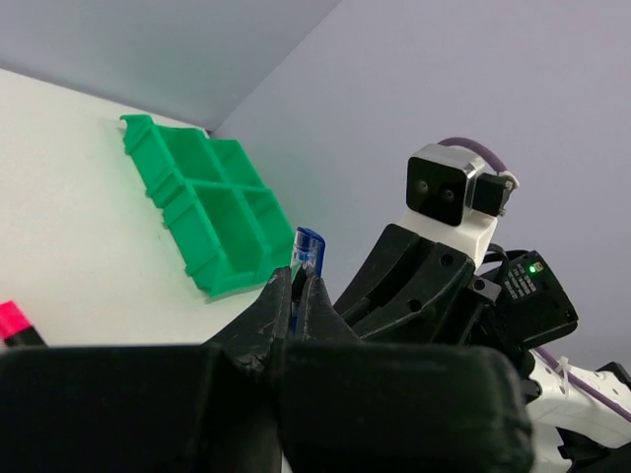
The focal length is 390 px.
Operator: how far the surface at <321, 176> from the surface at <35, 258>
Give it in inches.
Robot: It's about 21.6 inches.
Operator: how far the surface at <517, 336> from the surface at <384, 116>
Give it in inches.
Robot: It's about 23.4 inches.
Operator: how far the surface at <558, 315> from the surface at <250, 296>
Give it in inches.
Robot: It's about 20.5 inches.
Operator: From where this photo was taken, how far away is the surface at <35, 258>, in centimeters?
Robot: Close to 42.9 centimeters.
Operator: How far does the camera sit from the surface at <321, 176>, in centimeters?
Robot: The surface at <321, 176> sits about 84.0 centimeters away.
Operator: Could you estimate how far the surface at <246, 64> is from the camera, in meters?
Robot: Somewhere near 0.819 meters.
